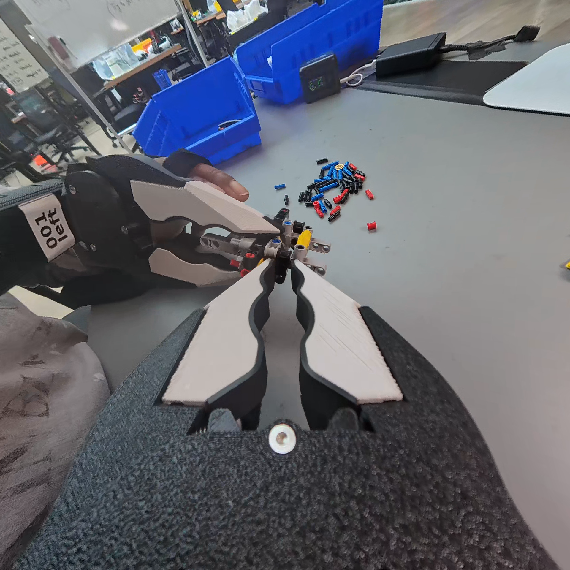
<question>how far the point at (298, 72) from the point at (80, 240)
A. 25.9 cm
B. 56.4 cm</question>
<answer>B. 56.4 cm</answer>
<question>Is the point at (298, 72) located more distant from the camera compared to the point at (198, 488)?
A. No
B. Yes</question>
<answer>B. Yes</answer>
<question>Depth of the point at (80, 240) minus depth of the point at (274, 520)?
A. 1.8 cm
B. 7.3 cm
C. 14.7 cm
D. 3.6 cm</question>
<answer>C. 14.7 cm</answer>
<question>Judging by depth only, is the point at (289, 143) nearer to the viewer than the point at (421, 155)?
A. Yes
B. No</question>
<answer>B. No</answer>
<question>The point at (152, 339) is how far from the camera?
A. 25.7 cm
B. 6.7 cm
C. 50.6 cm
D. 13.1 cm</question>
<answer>A. 25.7 cm</answer>
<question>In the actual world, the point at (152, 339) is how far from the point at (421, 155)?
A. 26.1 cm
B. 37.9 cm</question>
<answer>B. 37.9 cm</answer>
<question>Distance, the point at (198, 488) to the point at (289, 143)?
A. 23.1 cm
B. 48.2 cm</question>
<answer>B. 48.2 cm</answer>
